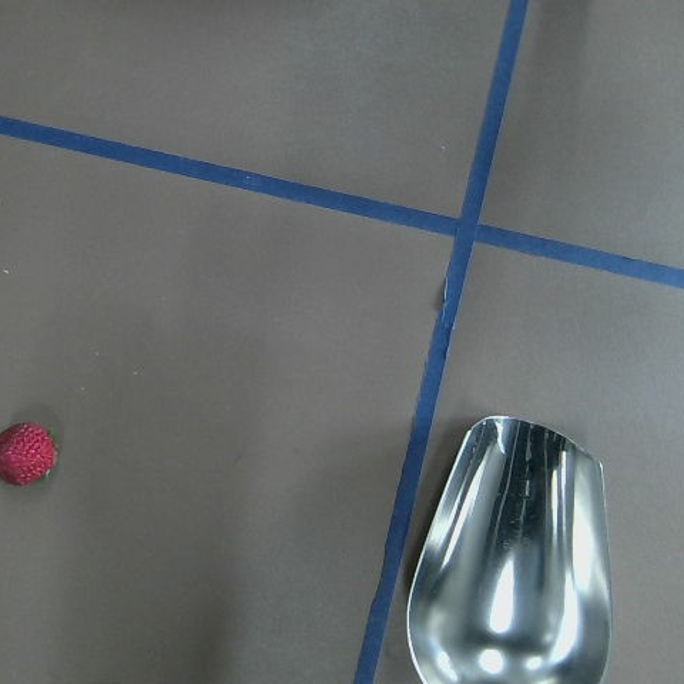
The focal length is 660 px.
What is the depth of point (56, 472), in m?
0.357
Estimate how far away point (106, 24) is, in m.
0.369
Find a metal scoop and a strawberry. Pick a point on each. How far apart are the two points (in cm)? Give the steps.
Metal scoop: at (512, 590), depth ≈ 33.2 cm
Strawberry: at (23, 449), depth ≈ 33.4 cm
Difference across the image ≈ 25.7 cm
Depth difference = 33.4 − 33.2 = 0.2 cm
Total distance = √(difference across the image² + depth difference²) = √(25.7² + 0.2²) = 25.7 cm
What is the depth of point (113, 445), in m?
0.357
